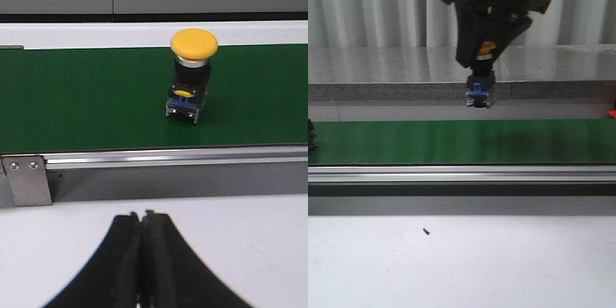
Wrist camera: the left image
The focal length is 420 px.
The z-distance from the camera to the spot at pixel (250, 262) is 37.0 cm.
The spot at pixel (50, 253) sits 36.5 cm from the camera.
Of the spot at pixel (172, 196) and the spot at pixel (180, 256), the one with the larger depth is the spot at pixel (172, 196).
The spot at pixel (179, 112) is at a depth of 37.6 cm.
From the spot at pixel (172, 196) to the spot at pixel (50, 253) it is 12.5 cm.
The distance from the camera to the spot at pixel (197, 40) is 34.3 cm.
